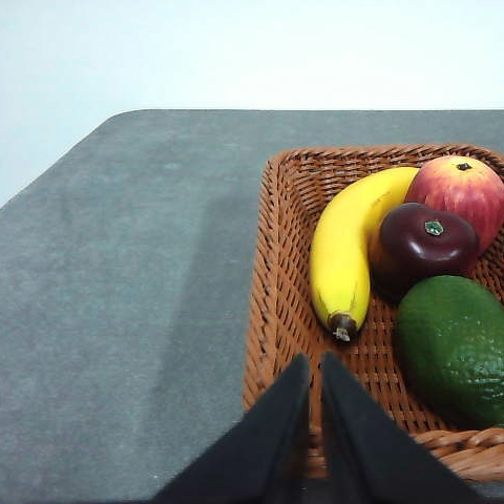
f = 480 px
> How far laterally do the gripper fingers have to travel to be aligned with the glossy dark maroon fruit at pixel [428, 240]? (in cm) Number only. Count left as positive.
-6
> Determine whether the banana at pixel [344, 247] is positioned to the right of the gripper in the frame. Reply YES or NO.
YES.
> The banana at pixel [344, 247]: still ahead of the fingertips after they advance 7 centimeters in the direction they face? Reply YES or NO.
YES.
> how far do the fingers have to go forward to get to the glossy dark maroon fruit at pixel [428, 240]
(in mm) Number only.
150
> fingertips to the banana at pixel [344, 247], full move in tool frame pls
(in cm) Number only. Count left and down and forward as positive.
[-2, 3, 17]
